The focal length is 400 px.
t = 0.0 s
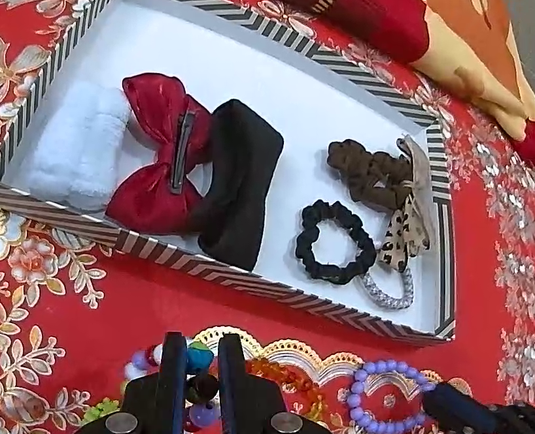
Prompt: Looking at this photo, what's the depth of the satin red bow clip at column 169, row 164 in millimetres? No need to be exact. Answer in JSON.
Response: {"value_mm": 236}

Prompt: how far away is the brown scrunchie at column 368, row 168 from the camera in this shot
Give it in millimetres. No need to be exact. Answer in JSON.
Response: {"value_mm": 321}

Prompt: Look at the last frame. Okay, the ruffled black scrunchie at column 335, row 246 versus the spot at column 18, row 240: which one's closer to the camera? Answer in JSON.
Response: {"value": "spot at column 18, row 240"}

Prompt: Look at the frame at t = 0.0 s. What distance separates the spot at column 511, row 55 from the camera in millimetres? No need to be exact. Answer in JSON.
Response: {"value_mm": 578}

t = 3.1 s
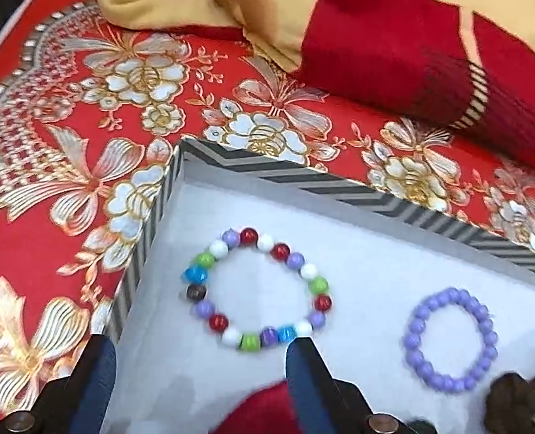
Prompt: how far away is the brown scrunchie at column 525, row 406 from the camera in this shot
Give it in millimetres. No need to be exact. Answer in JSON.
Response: {"value_mm": 187}

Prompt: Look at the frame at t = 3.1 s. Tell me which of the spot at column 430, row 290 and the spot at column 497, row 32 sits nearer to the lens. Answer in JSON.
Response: {"value": "spot at column 430, row 290"}

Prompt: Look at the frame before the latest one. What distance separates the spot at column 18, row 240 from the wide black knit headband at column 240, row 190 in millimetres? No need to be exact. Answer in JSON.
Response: {"value_mm": 132}

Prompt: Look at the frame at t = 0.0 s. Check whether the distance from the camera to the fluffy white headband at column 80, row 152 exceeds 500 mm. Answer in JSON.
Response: {"value": false}

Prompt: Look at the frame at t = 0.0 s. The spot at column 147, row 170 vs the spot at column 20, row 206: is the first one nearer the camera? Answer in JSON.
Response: {"value": false}

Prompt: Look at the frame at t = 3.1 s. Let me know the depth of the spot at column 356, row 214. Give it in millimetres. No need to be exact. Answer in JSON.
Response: {"value_mm": 226}

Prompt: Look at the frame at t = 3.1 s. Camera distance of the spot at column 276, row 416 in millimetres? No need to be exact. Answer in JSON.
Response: {"value_mm": 148}

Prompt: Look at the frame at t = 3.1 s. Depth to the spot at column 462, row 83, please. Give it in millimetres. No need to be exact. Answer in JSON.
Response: {"value_mm": 261}

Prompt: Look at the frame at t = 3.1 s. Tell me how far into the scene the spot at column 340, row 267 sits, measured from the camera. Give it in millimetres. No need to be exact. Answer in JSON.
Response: {"value_mm": 221}

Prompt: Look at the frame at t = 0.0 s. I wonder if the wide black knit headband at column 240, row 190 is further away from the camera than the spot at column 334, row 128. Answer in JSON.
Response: {"value": false}

